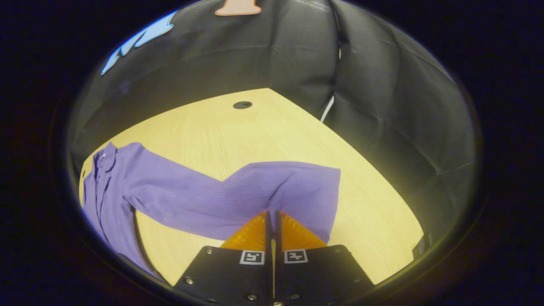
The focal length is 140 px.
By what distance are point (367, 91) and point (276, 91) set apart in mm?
364

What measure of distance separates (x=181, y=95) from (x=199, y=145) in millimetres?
317

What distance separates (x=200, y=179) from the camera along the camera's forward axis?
189mm

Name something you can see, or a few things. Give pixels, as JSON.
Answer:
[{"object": "sleeve", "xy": [238, 195]}]

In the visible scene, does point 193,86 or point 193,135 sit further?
point 193,86

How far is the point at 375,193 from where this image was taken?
18.2 centimetres

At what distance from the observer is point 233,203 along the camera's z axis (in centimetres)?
16.8

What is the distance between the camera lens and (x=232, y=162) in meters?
0.228

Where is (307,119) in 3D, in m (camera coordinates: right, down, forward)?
(0.092, -0.110, 0.339)

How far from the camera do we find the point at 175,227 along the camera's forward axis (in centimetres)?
13.2

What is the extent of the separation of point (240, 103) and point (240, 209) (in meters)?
0.370

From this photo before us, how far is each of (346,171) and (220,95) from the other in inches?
19.89

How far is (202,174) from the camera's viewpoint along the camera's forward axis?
19.7cm

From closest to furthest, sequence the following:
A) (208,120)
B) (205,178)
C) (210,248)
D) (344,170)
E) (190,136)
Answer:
(210,248)
(205,178)
(344,170)
(190,136)
(208,120)

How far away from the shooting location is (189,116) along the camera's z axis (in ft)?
1.145

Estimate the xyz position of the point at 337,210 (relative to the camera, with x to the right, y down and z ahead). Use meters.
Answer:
(0.094, 0.088, 0.167)

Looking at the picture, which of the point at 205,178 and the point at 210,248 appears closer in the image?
the point at 210,248

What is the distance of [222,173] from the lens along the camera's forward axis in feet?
0.695
